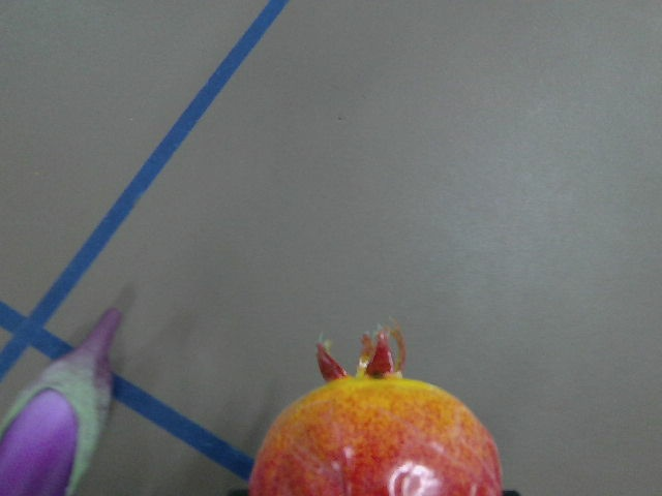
distance from camera to the spot at (29, 70)?
The spot at (29, 70) sits about 0.277 meters away.

How far back from the lens is the spot at (6, 52)?
Estimated at 0.279 meters.

What is the distance between the camera and the spot at (80, 411)?
Depth: 0.214 meters.

closer to camera: the spot at (578, 138) or the spot at (242, 481)?
The spot at (242, 481) is in front.

